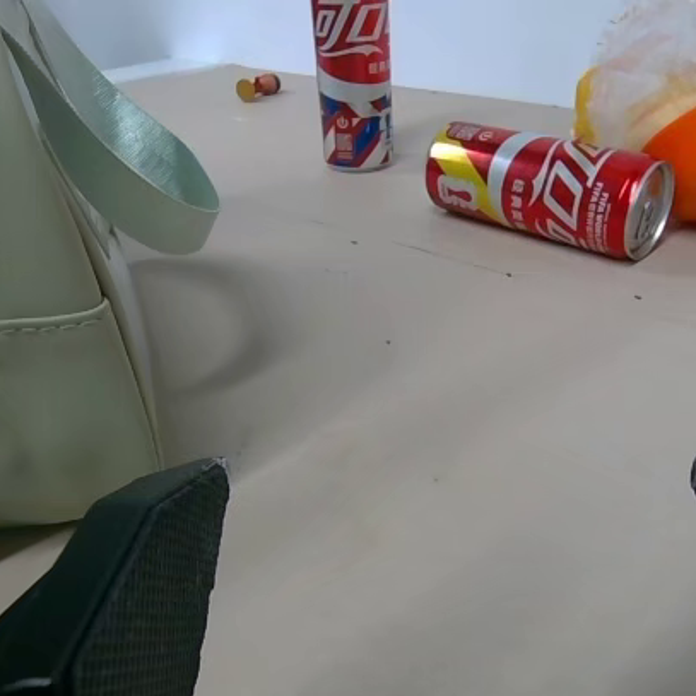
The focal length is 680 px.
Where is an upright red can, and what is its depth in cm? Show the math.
Position in the image: (349, 70)
Endpoints: (319, 86), (391, 84)
Apparent size = sqrt((391 - 319)^2 + (86 - 84)^2) = 72 px
Physical size ≈ 5.2 cm
Distance = focal length * physical size / apparent size = 680 * 5.2 / 72 = 49.1 cm
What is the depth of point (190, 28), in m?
0.883
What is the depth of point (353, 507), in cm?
21.6
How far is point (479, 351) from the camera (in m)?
0.290
